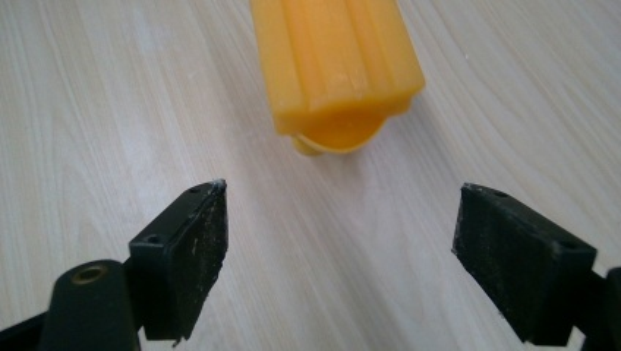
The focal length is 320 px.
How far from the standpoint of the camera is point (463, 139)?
0.738 feet

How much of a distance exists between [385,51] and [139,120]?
0.578ft

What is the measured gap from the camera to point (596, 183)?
0.218m

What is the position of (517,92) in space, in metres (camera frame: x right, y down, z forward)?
(0.156, -0.063, 0.236)

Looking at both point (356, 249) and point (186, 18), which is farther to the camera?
point (186, 18)

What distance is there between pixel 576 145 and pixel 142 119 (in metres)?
0.310

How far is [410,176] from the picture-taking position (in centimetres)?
21.7

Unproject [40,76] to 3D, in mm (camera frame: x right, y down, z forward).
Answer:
(-199, -74, 233)

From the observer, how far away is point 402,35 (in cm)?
14.6

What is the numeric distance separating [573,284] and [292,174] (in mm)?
167

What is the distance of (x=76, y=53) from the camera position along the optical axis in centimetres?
23.9

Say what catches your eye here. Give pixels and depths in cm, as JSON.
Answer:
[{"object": "toy", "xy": [333, 69], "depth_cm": 13.9}]

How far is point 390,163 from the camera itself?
8.63 inches

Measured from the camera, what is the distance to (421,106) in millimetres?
232

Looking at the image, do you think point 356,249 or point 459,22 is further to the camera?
point 459,22

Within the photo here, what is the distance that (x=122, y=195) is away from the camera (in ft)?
0.688

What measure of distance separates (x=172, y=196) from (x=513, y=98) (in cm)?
25.4

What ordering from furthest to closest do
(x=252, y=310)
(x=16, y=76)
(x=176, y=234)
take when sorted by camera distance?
(x=16, y=76)
(x=252, y=310)
(x=176, y=234)
